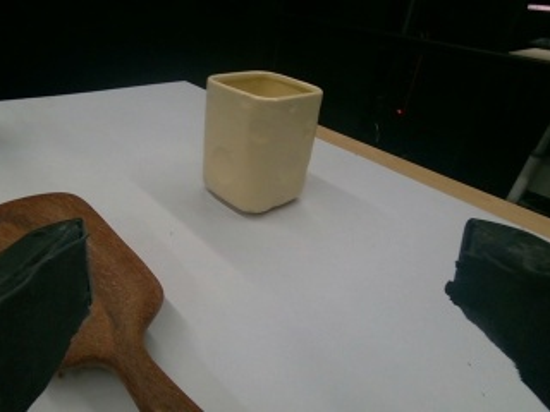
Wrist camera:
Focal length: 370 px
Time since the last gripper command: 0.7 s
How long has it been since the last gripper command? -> 0.7 s
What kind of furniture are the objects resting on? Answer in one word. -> Table
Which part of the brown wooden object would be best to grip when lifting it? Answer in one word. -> Handle
Estimate the camera's range to the point at <121, 284>. -> Estimated at 0.196 m.
Estimate depth: point <428, 119>. -> It's 1.854 m away.
I'd like the distance from the camera to the cup at <260, 141>. -> Roughly 0.301 m.
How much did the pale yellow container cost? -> Can't tell from the photo.
